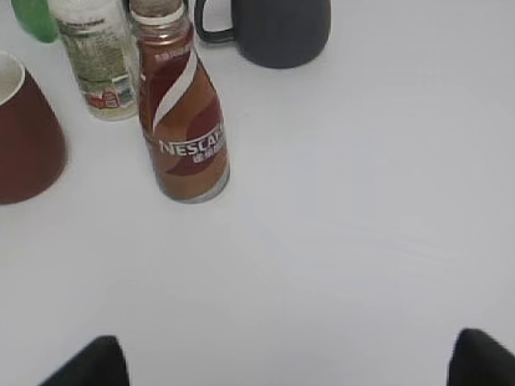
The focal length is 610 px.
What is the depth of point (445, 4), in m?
0.602
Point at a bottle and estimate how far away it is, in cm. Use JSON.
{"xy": [179, 105], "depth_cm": 38.4}
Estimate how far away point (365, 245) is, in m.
0.427
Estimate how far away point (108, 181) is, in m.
0.469
